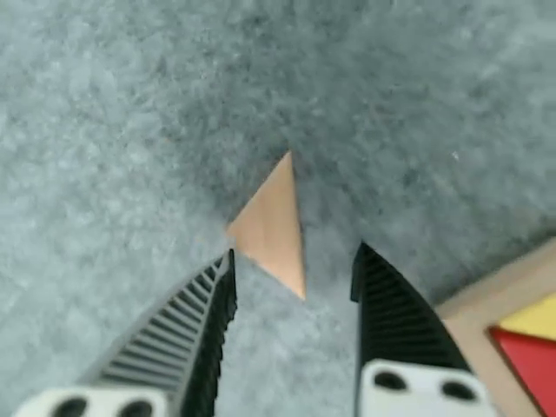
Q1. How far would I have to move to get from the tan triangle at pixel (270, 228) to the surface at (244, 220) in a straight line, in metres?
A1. 0.010 metres

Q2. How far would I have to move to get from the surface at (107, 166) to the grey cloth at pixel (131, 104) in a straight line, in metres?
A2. 0.024 metres

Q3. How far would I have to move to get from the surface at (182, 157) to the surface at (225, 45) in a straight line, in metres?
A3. 0.041 metres

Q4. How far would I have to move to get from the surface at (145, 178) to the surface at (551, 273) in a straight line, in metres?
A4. 0.139 metres

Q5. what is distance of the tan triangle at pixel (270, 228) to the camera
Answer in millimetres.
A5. 137 millimetres

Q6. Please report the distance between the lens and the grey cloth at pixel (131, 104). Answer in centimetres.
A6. 13.8 centimetres

